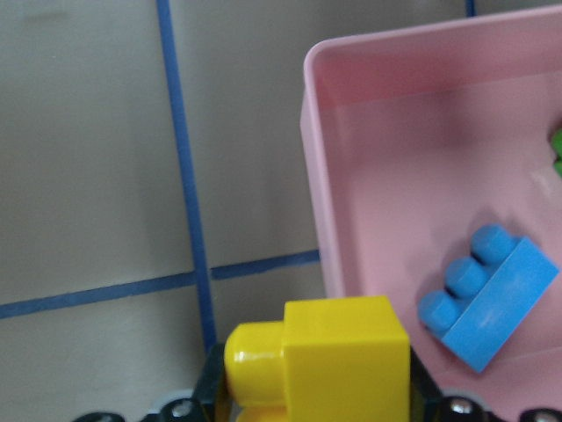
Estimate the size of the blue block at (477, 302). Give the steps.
Real size ≈ 9.8 cm
Opposite edges: (444, 344), (528, 239)
Size in pixels = √((528 - 444)² + (344 - 239)²) = 134 px
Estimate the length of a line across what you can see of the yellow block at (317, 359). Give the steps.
Real size ≈ 6.2 cm
Opposite edges: (225, 359), (408, 359)
Size in pixels = 408 - 225 = 183 px
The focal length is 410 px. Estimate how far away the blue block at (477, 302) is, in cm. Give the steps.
Distance from the camera = focal length · real size / size in pixels = 410 · 9.8 / 134 = 30.0 cm
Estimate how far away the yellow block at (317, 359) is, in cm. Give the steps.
Distance from the camera = focal length · real size / size in pixels = 410 · 6.2 / 183 = 13.9 cm
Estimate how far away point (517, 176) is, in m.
0.332
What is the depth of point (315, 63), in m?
0.223
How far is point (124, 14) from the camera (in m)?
0.316
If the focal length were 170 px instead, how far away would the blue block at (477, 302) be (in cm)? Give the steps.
Distance from the camera = focal length · real size / size in pixels = 170 · 9.8 / 134 = 12.4 cm
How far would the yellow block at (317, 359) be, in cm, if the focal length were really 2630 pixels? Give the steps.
Distance from the camera = focal length · real size / size in pixels = 2630 · 6.2 / 183 = 89.1 cm
